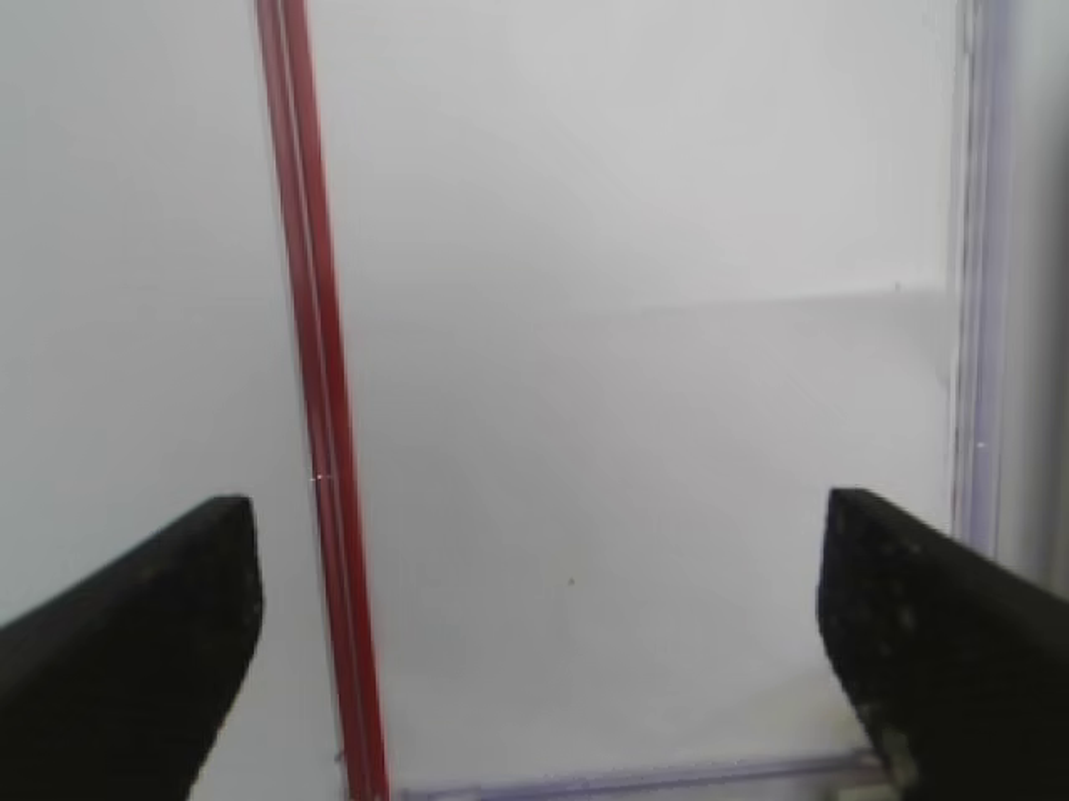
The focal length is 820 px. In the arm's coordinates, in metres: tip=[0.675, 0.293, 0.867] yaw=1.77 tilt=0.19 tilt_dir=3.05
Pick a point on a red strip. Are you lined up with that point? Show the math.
Red strip: pixel (346, 604)
Going straight down, the gripper lands at: (518, 405)
Offset right in the picture ≈ -0.045 m
Offset up in the picture ≈ -0.053 m
Picture right, in the arm's axes = (cos(yaw), sin(yaw)) = (cos(1.77), sin(1.77)) = (-0.198, 0.980)
Picture up, in the arm's axes = (-sin(yaw), cos(yaw)) = (-0.980, -0.198)
Move = offset right · picture right + offset up · picture up = -0.045 · (-0.198, 0.980) + (-0.053) · (-0.980, -0.198) = (0.061, -0.034) m
New position = tip + move = (0.675, 0.293) + (0.061, -0.034) = (0.736, 0.259) m
Length of the move = √(0.061² + (-0.034)²) = 0.070 m
Lined up (within 0.02 m)? 0.070 ≥ 0.02, so no
